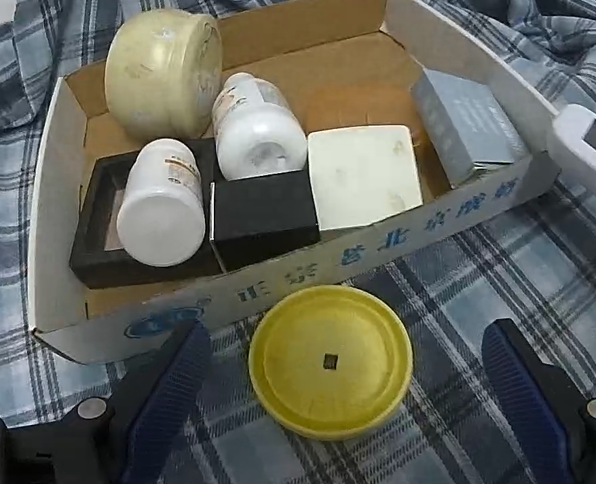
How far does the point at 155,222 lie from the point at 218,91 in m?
0.111

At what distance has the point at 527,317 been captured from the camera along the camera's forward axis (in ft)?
0.500

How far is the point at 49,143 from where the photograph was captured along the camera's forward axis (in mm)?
186

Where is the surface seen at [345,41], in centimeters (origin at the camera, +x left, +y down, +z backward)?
(-3.2, -14.4, -27.6)

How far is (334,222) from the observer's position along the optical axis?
0.160m

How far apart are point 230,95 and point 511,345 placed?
16.0cm

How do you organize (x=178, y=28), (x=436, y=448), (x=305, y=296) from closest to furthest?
(x=436, y=448)
(x=305, y=296)
(x=178, y=28)

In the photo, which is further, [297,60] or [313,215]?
[297,60]

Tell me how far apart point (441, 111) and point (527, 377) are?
133mm

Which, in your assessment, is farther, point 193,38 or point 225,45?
point 225,45

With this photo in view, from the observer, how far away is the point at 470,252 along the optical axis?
0.174 meters

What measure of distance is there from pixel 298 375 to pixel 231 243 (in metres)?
0.054

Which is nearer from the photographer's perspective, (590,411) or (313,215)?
(590,411)

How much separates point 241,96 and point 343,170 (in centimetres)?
6.0

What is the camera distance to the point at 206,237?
6.27 inches

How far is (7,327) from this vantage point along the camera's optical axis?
0.169 m

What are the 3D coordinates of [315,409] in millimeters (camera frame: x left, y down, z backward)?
(-5, 58, -136)

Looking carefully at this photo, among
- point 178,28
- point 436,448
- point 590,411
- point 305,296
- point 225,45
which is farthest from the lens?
point 225,45

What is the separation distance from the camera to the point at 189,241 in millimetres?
148

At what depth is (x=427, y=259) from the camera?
17.5 centimetres

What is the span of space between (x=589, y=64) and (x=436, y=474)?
0.262 m

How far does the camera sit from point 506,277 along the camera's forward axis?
16.4 centimetres

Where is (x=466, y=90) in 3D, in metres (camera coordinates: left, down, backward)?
(-0.083, -0.075, -0.186)
